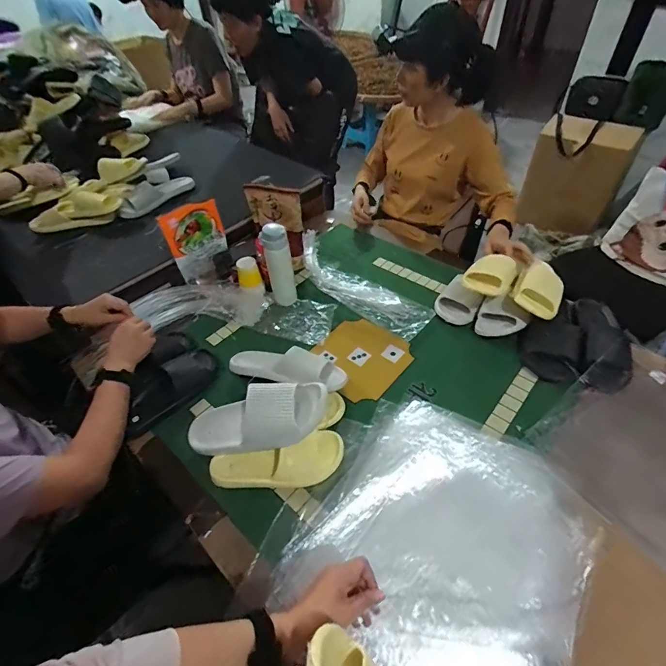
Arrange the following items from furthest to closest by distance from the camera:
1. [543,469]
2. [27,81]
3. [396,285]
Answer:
1. [27,81]
2. [396,285]
3. [543,469]

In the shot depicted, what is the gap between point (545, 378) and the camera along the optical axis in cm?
79.4

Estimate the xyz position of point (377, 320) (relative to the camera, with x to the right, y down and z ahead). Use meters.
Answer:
(0.112, -0.031, 0.966)

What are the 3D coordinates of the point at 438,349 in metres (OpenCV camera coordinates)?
(0.245, 0.038, 0.887)

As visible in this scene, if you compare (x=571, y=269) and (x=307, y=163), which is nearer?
(x=571, y=269)

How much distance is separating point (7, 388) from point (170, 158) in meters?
0.853

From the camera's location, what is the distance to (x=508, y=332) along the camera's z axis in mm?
867

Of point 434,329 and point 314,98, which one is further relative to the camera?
point 314,98

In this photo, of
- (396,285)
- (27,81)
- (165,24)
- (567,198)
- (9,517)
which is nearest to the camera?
(9,517)

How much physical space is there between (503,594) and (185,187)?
52.54 inches

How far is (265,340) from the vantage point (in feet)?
3.151

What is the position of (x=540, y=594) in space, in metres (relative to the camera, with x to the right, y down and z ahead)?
(0.292, 0.368, 0.542)

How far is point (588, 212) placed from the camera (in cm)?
190.6

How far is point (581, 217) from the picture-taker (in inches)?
75.87

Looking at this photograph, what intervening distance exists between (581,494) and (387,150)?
3.531 ft

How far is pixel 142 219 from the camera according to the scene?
117.0 centimetres

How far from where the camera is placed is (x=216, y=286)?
106.4cm

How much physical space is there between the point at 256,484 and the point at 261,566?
0.426ft

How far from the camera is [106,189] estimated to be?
1.174 meters

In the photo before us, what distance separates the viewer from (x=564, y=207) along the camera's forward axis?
1.906 m

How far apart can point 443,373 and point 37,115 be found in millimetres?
1598

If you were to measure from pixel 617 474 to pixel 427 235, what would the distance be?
88.2 centimetres

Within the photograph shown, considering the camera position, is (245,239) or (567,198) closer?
(245,239)
